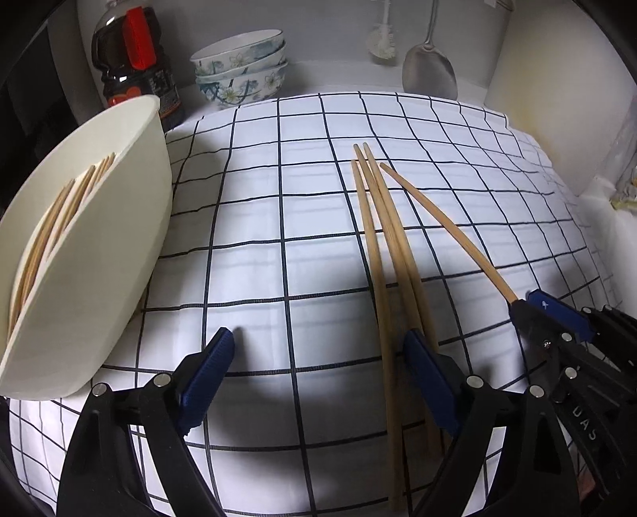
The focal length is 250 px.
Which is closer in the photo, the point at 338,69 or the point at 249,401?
the point at 249,401

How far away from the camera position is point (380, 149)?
20.1 centimetres

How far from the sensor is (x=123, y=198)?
0.082 meters

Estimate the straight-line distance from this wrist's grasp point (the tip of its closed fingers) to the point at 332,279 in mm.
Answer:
29

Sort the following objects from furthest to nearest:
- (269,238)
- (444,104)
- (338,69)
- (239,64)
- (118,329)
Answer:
(338,69) > (444,104) > (239,64) > (269,238) > (118,329)

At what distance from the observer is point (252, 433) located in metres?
0.093

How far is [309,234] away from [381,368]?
0.089m

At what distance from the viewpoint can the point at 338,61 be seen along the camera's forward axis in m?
0.281

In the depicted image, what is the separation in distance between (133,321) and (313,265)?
121mm

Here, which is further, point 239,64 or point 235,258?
point 239,64

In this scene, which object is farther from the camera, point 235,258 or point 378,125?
point 378,125

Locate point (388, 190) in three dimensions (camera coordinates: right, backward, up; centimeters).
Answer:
(5.2, -17.3, 5.7)

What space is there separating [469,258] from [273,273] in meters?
0.129

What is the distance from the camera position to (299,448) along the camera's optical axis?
9.0cm

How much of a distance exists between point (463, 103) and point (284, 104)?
24.1 centimetres

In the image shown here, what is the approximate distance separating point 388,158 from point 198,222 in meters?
0.165

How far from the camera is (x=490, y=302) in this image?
12.8cm

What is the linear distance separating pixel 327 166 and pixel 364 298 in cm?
11.6

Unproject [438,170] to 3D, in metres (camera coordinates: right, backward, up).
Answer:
(0.109, -0.192, 0.088)

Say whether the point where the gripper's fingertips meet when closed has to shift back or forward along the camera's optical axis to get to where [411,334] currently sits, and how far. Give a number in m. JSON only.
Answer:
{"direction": "back", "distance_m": 0.024}

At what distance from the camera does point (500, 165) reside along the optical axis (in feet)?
0.675

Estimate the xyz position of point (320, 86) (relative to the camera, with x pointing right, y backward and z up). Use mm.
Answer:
(2, -303, 278)

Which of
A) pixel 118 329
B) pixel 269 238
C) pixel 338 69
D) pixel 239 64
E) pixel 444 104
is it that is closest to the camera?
pixel 118 329

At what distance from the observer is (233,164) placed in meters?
0.189

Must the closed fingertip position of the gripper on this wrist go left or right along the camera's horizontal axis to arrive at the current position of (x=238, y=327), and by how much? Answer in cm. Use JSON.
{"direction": "left", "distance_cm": 4.2}

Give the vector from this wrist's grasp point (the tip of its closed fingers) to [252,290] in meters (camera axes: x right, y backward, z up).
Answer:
(-0.037, -0.002, 0.021)

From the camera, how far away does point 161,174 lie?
0.124m
